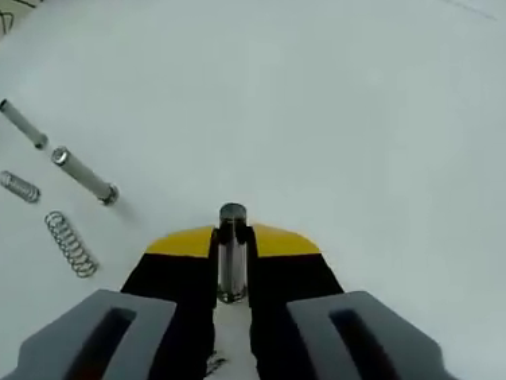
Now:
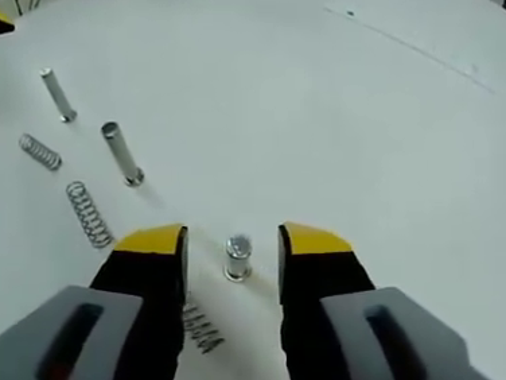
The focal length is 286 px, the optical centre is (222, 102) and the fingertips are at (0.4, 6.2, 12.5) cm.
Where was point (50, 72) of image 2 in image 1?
[5, 104]
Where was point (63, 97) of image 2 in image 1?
[29, 124]
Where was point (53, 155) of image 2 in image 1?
[31, 188]
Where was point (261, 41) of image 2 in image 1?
[227, 11]
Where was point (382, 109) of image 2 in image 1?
[374, 59]
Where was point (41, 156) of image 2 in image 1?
[20, 191]
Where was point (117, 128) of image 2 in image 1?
[68, 153]
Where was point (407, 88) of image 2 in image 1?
[398, 29]
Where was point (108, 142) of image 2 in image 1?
[62, 168]
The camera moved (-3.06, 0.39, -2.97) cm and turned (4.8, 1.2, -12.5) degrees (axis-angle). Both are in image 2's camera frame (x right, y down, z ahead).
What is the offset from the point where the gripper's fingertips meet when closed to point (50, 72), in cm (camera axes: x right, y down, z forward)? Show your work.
Same point in image 1: (5, 104)
Lens distortion: too large to triangulate
Estimated depth ≈ 21.3 cm
Right of the camera ≈ -14.8 cm
Down from the camera ≈ -2.6 cm
From the fingertips = (right, down, depth) - fingertips = (-14.8, -2.6, 21.3) - (0.4, 6.2, 12.5) = (-15.2, -8.8, 8.8) cm
Between the fingers? no
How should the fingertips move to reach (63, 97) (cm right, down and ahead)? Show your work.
Same point in image 1: (29, 124)
Lens distortion: too large to triangulate
Estimated depth ≈ 23.4 cm
Right of the camera ≈ -14.6 cm
Down from the camera ≈ -0.5 cm
From the fingertips = (right, down, depth) - fingertips = (-14.6, -0.5, 23.4) - (0.4, 6.2, 12.5) = (-15.0, -6.7, 10.9) cm
Between the fingers? no
